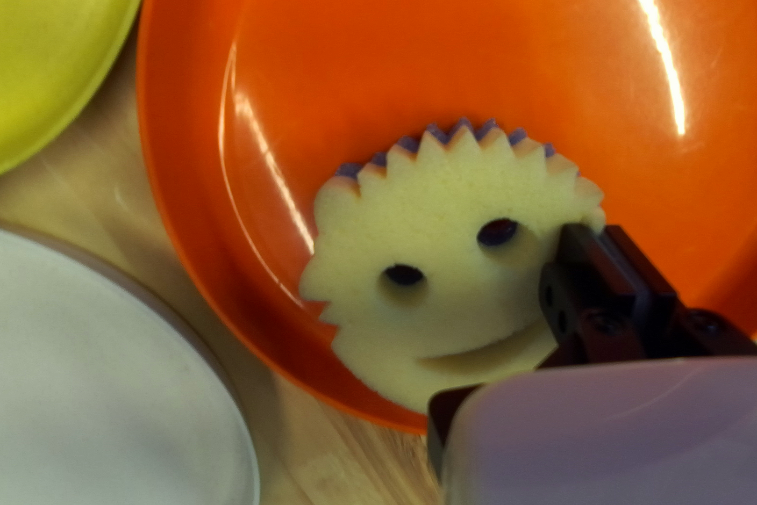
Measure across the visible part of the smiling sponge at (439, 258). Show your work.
Actual size ≈ 10.0 cm
Edge pixels: (382, 394), (496, 125)
Apparent size = √((496 - 382)² + (394 - 125)²) = 292 px
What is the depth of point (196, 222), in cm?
18.8
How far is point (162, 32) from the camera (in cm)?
15.1
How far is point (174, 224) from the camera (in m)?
0.178
